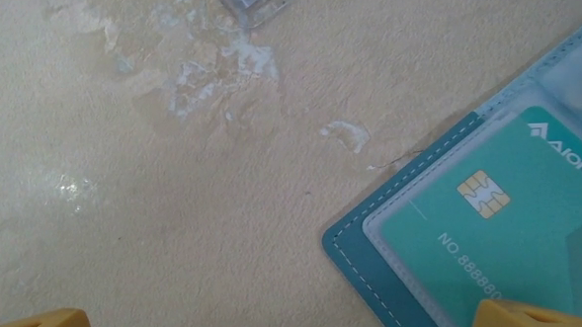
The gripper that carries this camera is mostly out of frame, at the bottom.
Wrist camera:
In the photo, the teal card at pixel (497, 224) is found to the right of the gripper.
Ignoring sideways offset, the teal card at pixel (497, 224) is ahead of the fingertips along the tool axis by 1.5cm.
